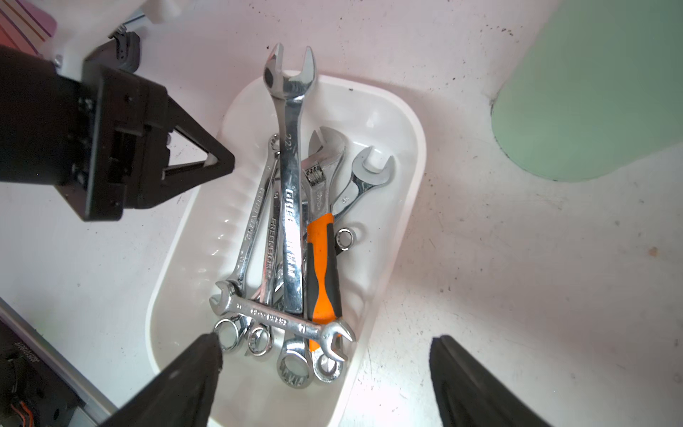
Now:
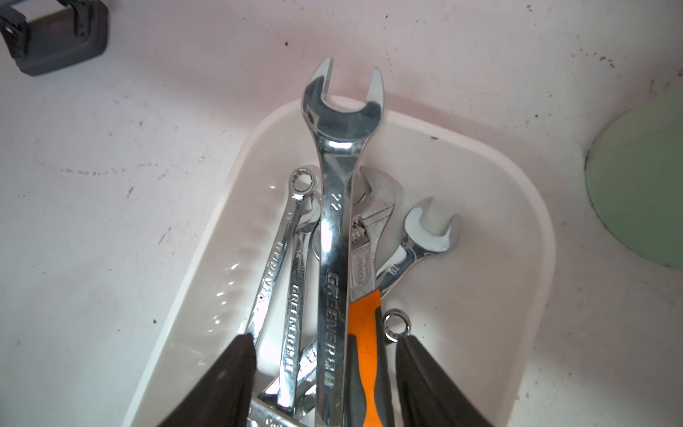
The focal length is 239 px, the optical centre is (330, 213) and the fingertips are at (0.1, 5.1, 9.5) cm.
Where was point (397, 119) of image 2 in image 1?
[327, 80]
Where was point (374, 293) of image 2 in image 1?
[327, 214]
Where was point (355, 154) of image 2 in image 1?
[299, 106]
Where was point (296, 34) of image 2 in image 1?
[274, 39]
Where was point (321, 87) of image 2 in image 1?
[275, 63]
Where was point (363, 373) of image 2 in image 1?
[317, 268]
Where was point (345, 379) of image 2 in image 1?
[304, 273]
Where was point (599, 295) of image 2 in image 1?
[503, 208]
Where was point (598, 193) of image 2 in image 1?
[500, 130]
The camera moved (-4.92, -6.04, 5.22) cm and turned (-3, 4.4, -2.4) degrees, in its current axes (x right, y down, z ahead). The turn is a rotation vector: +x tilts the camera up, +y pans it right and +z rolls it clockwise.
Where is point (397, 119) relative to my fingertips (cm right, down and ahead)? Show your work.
In image 1: (327, 80)
Lens distortion: small
Without the rotation = (327, 80) rotated by (3, -4.4, 2.4) degrees = (314, 62)
Shift in x = 314 - 397 = -83 px
Pixels from centre = 314 - 330 = -16 px
Depth = (focal length * move right - pixels from centre * move ahead) / shift = (239 * (-4.92) - (-16) * 5.22) / (-83) = (-1175.88 - (-83.52)) / (-83) = -1092.36 / (-83) = 13.2 cm
Right of the camera ~ 3.7 cm
Down from the camera ~ -4.9 cm
From the fingertips = (right, down, depth) - fingertips = (3.7, -4.9, 13.2) - (0.1, 5.1, 9.5) = (3.6, -10.0, 3.7) cm
Between the fingers? no
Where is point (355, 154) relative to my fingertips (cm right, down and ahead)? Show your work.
In image 1: (299, 106)
Lens distortion: small
Without the rotation = (299, 106) rotated by (3, -4.4, 2.4) degrees = (284, 87)
Shift in x = 284 - 355 = -71 px
Pixels from centre = 284 - 330 = -46 px
Depth = (focal length * move right - pixels from centre * move ahead) / shift = (239 * (-4.92) - (-46) * 5.22) / (-71) = (-1175.88 - (-240.12)) / (-71) = -935.76 / (-71) = 13.2 cm
Right of the camera ~ 1.3 cm
Down from the camera ~ -3.0 cm
From the fingertips = (right, down, depth) - fingertips = (1.3, -3.0, 13.2) - (0.1, 5.1, 9.5) = (1.2, -8.1, 3.7) cm
Between the fingers? no
